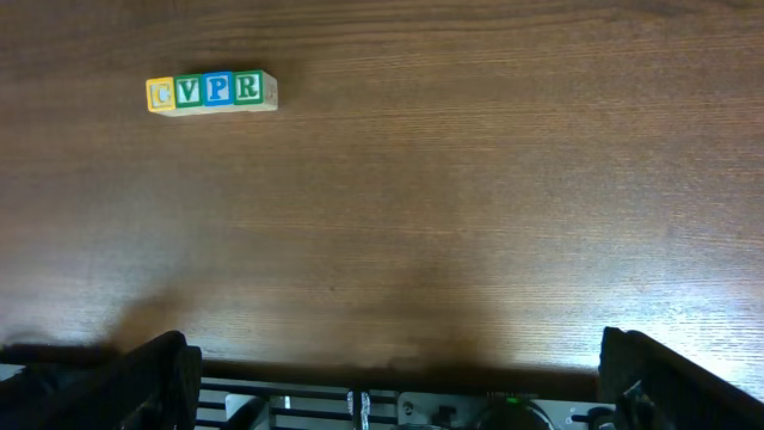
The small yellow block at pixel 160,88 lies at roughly 366 millimeters from the camera.
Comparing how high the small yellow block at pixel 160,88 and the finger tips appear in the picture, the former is higher.
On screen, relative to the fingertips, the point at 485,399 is lower.
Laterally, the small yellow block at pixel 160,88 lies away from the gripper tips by 210 millimeters to the left.
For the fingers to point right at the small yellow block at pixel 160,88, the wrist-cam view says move up.
